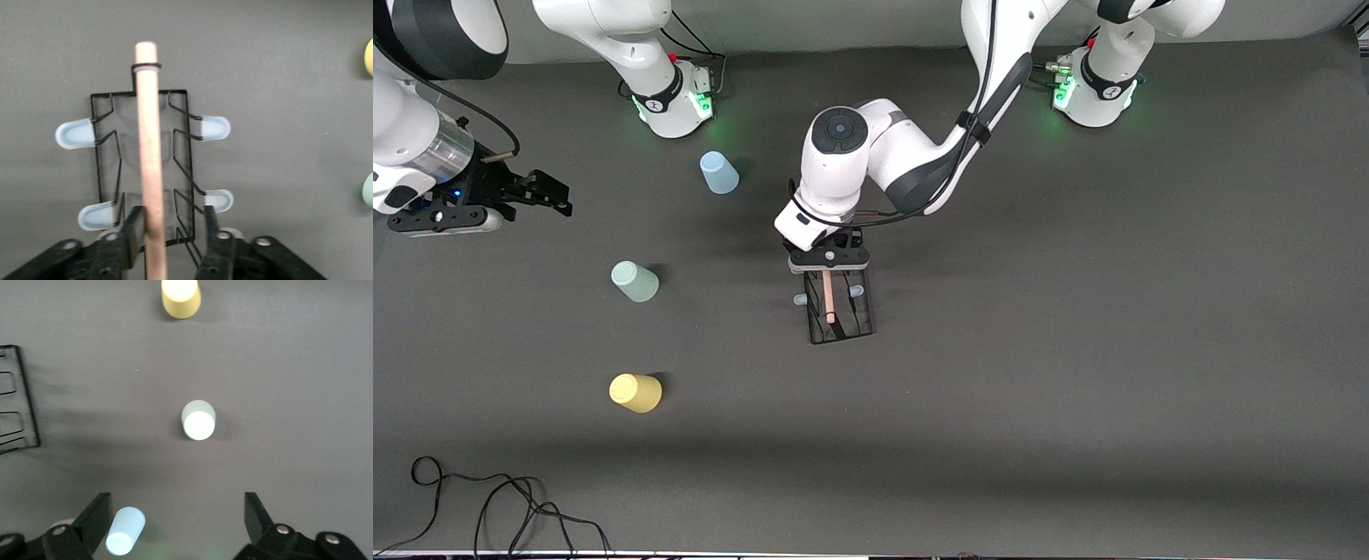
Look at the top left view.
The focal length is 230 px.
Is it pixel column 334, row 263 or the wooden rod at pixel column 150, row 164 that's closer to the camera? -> Pretty sure it's the wooden rod at pixel column 150, row 164.
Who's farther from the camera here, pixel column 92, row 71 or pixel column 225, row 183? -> My answer is pixel column 225, row 183.
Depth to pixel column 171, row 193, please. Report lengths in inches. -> 13.6 in, roughly.
